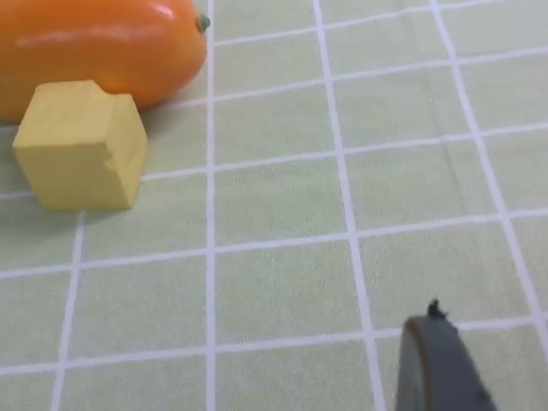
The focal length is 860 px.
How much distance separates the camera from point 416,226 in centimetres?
28.8

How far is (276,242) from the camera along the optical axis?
29.1 centimetres

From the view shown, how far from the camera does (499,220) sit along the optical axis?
0.935ft

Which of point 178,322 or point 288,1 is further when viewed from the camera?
point 288,1

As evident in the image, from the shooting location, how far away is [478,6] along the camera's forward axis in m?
0.362

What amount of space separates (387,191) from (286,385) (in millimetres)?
82

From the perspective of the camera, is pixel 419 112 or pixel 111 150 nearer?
pixel 111 150

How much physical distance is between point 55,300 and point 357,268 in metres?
0.101

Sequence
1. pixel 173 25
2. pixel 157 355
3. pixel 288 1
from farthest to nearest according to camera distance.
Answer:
pixel 288 1, pixel 173 25, pixel 157 355

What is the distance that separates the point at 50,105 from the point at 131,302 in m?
0.078

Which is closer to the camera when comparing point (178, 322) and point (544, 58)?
point (178, 322)

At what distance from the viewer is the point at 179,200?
31.0cm

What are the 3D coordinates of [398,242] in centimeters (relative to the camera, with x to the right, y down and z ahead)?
(4.0, 1.2, 28.4)

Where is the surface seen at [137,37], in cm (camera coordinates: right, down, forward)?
(-5.0, -6.2, 30.8)

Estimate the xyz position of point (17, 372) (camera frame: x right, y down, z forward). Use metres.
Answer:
(-0.082, 0.053, 0.269)

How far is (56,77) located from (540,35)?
7.39 inches

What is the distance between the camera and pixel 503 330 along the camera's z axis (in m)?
0.257

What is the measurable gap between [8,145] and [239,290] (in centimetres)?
12.7

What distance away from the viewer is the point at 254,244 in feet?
0.957

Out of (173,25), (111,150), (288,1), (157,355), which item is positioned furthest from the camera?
(288,1)

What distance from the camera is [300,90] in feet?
1.125

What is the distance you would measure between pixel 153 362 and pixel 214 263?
0.134 feet

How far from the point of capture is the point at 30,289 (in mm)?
292
